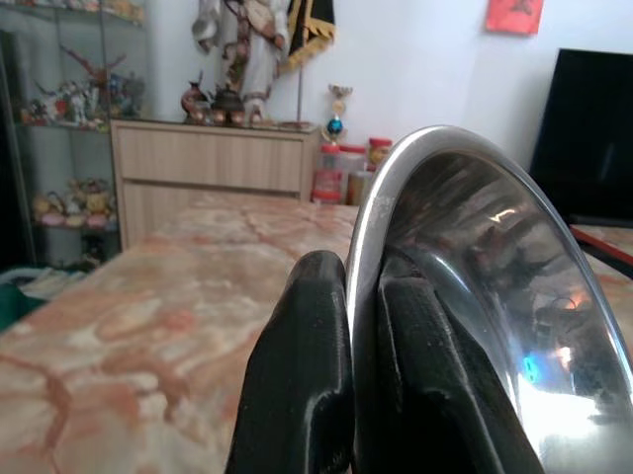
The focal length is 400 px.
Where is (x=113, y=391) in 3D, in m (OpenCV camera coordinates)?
(-0.173, 0.129, 0.331)

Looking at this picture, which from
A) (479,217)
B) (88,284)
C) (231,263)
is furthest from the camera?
(231,263)

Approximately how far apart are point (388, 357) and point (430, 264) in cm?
10.4

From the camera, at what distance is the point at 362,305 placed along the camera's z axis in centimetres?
7.7

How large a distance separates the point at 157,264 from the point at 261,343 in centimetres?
57.1

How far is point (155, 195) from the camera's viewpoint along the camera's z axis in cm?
119.3

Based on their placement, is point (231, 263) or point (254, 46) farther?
point (254, 46)

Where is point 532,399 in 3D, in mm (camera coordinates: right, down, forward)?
(92, 71, 173)

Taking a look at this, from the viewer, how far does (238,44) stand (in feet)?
4.345

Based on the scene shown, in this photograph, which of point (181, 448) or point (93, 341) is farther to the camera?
point (93, 341)

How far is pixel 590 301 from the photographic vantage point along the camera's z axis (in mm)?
174

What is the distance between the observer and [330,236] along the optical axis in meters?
0.796

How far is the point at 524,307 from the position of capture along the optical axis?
0.598 feet

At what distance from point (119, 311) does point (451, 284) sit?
40.7cm

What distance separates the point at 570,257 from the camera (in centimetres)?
17.5

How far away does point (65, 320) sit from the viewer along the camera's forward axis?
42.7 cm

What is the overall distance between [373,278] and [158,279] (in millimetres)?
514

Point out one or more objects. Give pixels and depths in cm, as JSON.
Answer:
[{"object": "steel bowl", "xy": [474, 287], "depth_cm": 17.8}]
